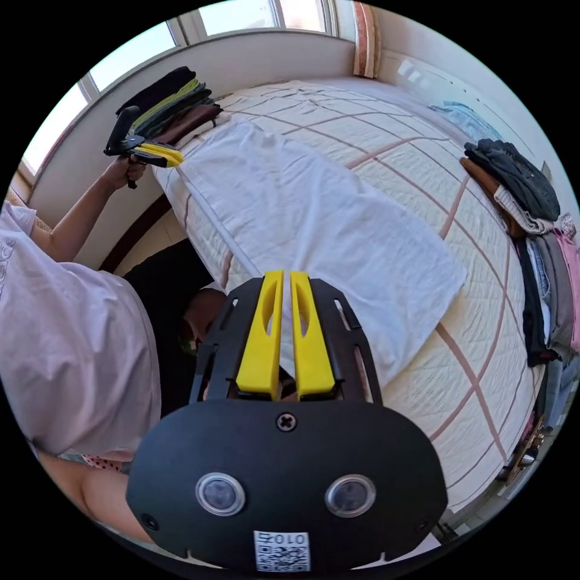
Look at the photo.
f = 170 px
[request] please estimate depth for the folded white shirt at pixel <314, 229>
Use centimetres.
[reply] 20 cm
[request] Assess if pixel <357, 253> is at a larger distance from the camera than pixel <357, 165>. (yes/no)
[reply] No
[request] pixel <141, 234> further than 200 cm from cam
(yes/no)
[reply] No
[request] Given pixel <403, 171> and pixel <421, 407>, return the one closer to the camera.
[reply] Pixel <421, 407>
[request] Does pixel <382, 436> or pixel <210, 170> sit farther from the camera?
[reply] Pixel <210, 170>
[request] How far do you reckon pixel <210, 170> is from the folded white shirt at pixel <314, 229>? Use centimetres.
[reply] 25 cm
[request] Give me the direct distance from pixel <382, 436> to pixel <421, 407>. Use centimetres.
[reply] 19 cm
